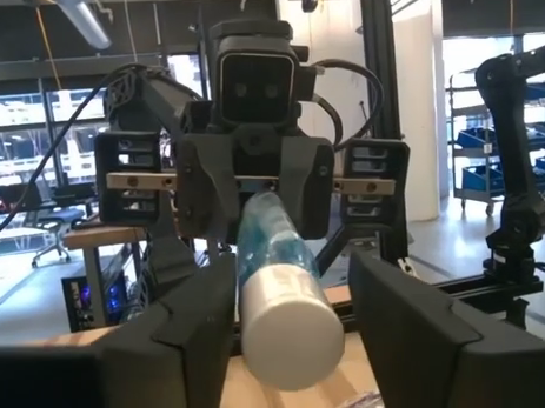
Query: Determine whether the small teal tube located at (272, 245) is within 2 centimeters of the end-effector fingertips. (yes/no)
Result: Yes.
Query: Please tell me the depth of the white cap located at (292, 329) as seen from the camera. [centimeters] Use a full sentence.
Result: The image puts the white cap located at (292, 329) at a depth of 8 centimeters.
